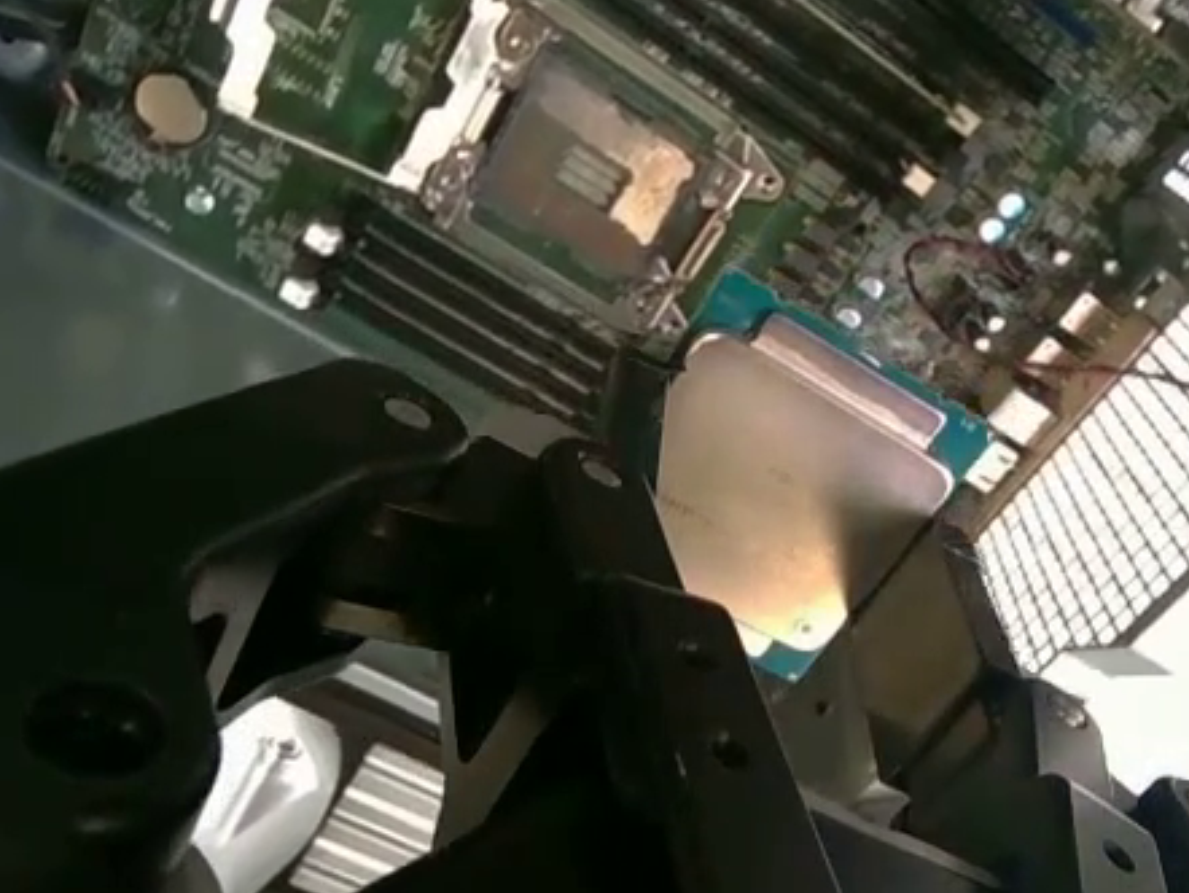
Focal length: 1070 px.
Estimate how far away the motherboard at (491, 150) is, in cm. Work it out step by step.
Actual span ≈ 34.1 cm
Endpoints: (49, 150), (1158, 150)
Apparent span = 1158 − 49 = 1109 px
Distance from the camera = focal length × actual span / apparent span = 1070 × 34.1 / 1109 = 32.9 cm
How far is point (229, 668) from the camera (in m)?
0.088
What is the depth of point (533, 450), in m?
0.117
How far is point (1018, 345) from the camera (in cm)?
34.7
